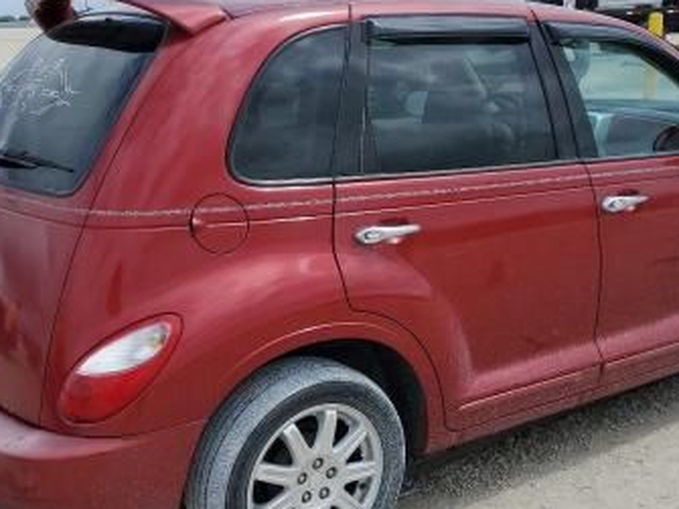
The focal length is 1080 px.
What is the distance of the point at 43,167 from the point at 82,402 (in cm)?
77

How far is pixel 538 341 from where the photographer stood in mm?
3756

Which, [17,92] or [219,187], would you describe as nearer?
[219,187]

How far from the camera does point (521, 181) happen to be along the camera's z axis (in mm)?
3626

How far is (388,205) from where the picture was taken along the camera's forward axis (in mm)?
3319

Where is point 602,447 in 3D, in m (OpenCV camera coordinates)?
(1.04, 0.76, 4.23)

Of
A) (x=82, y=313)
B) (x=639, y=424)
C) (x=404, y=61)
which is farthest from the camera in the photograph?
(x=639, y=424)

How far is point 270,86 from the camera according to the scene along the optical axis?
10.5ft

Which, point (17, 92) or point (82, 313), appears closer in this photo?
point (82, 313)

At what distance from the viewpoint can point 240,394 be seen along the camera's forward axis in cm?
311

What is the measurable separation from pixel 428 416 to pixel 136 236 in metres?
1.17

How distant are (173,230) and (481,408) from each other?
1.28 meters

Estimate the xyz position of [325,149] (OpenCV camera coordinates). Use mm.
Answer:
(-42, -316, 3271)

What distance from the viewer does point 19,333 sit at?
305 cm

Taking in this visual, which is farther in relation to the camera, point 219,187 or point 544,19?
point 544,19

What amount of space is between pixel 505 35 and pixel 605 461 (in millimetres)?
1656

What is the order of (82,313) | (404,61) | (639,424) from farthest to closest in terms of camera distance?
1. (639,424)
2. (404,61)
3. (82,313)

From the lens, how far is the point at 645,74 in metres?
4.25

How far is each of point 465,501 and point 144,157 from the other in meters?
1.73

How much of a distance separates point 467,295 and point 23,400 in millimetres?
1398

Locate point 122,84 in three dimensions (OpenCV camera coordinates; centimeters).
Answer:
(-63, -49, 320)

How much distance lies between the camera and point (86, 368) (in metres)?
2.91

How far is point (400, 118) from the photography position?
344 centimetres
